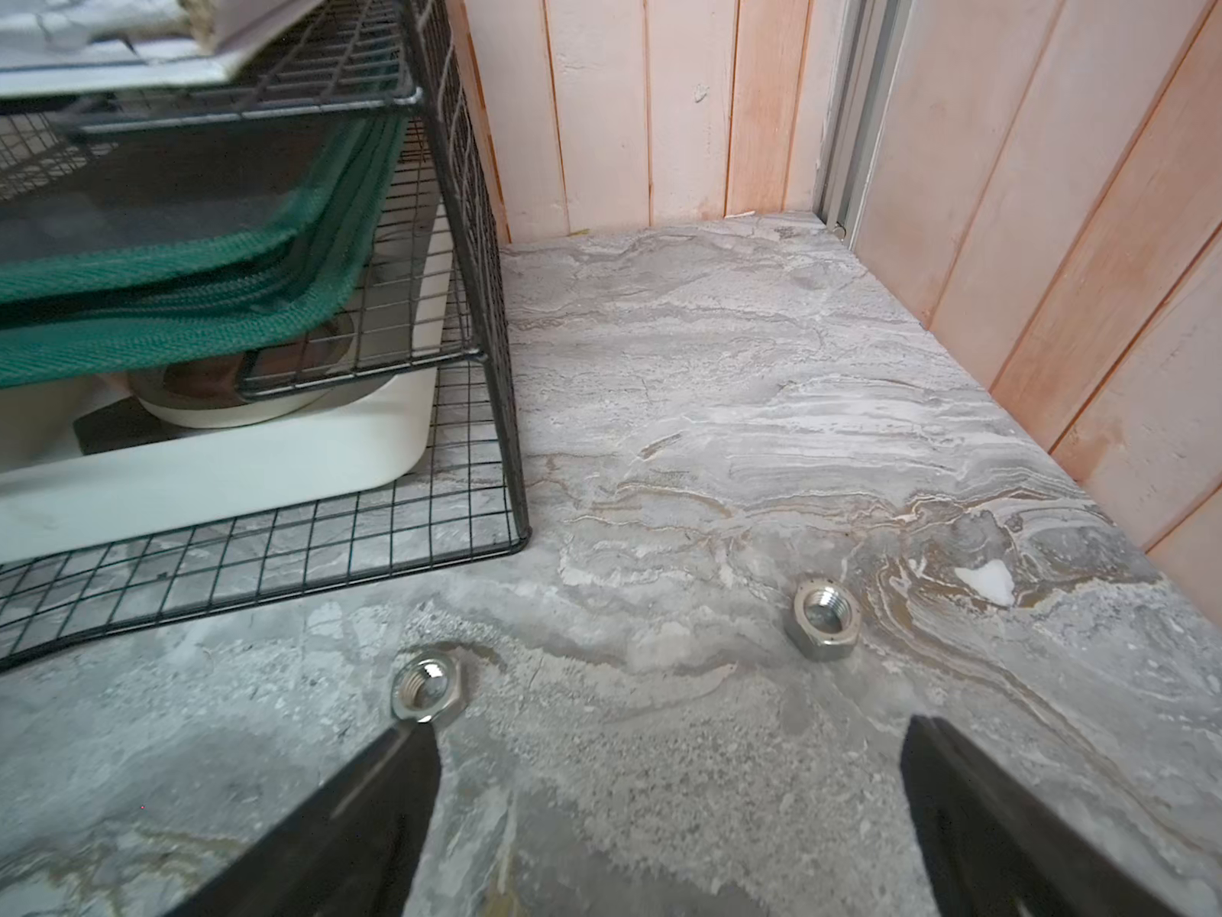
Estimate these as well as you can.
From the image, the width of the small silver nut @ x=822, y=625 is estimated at 3 centimetres.
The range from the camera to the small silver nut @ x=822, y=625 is 19 centimetres.
